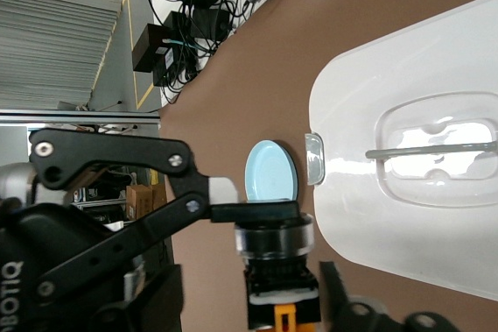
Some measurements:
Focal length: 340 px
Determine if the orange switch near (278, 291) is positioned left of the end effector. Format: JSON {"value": false}
